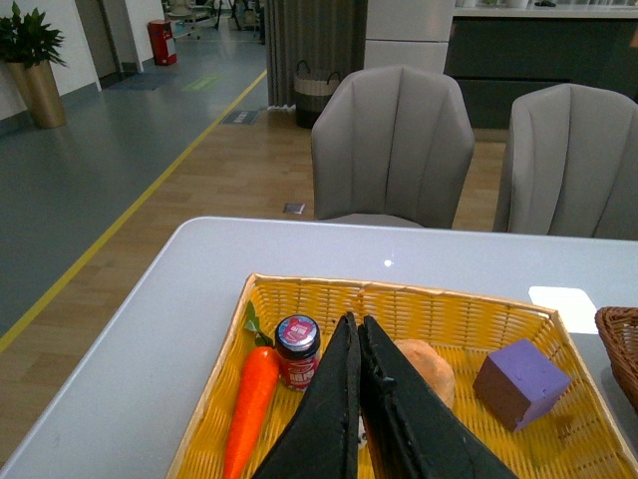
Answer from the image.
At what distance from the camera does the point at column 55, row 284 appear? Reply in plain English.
Roughly 66.7 inches from the viewpoint.
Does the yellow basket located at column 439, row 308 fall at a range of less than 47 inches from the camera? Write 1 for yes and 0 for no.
1
